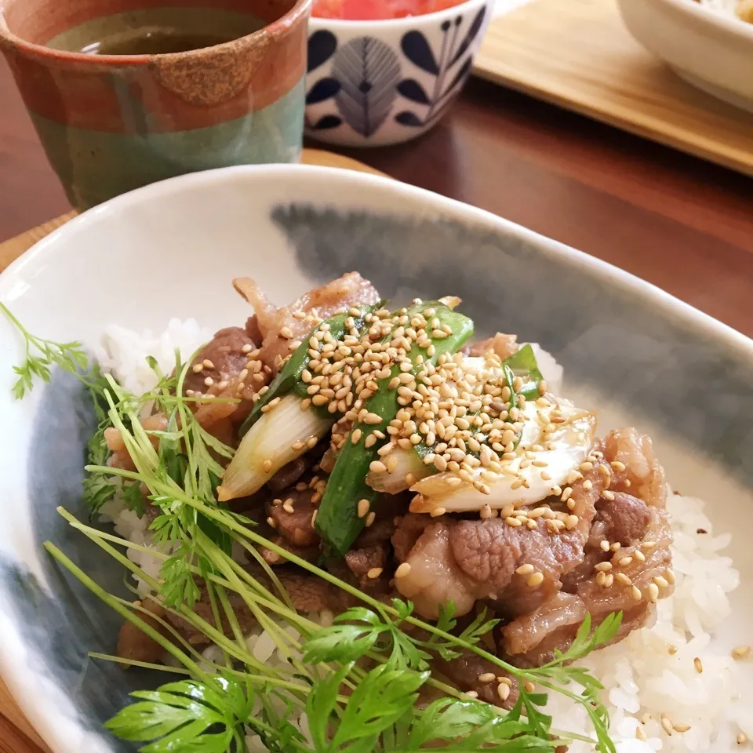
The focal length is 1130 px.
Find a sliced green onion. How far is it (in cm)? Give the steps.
Location: (361, 456)
Edges: (323, 539), (448, 308)
Apparent span = sqrt((448 - 323)^2 + (539 - 308)^2) = 263 px
Physical span: about 5.5 cm
Distance = focal length * physical span / apparent span = 1130 * 5.5 / 263 = 23.6 cm
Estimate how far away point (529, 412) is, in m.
0.251
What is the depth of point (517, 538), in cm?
23.1
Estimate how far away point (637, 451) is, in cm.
25.8
